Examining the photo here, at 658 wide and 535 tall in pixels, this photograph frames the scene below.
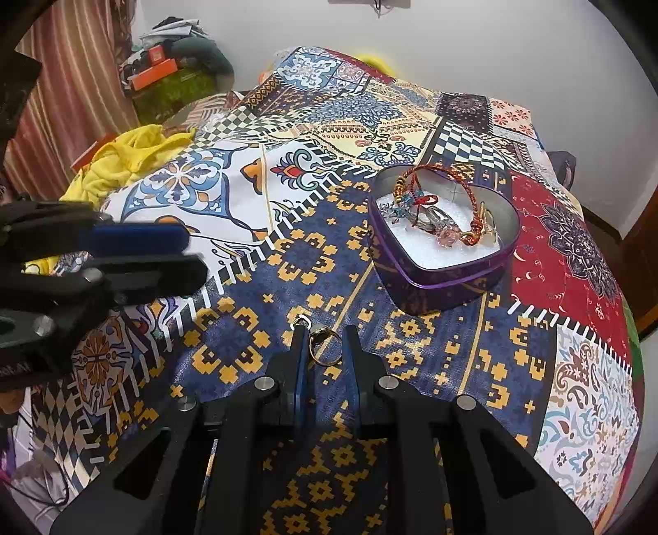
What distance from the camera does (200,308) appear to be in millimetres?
118

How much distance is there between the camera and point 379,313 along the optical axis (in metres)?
0.129

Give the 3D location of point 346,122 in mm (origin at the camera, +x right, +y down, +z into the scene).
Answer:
(28, -164, 244)

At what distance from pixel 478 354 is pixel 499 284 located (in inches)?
2.05

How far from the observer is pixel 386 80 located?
0.536 metres

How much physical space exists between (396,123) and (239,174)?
0.196 metres

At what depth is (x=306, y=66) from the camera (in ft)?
1.522

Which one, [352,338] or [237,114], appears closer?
[352,338]

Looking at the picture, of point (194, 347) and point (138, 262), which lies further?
point (194, 347)

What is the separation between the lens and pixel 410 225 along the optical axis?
0.137 m

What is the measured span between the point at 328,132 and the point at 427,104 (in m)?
0.480

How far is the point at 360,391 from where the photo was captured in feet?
0.250

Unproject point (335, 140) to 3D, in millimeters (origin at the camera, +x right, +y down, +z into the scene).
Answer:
(14, -134, 235)

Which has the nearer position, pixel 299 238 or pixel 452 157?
pixel 299 238

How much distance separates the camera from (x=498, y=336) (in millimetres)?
107

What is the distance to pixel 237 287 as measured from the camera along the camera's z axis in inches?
5.29

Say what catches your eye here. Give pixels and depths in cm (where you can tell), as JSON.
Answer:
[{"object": "gold ring", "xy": [325, 345]}, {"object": "heart-shaped tin", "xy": [444, 280], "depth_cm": 10.7}, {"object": "bed", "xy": [411, 338], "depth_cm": 11.8}]

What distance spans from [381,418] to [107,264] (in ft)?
0.350
